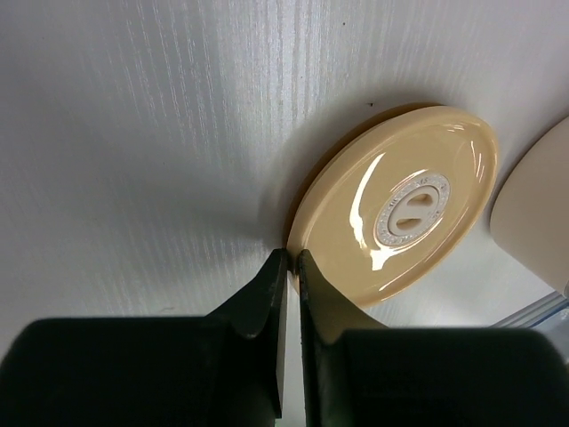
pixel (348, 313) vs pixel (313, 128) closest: Pixel (348, 313).
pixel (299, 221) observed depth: 14 cm.
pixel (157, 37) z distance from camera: 9 cm.
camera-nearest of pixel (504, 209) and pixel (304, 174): Pixel (304, 174).
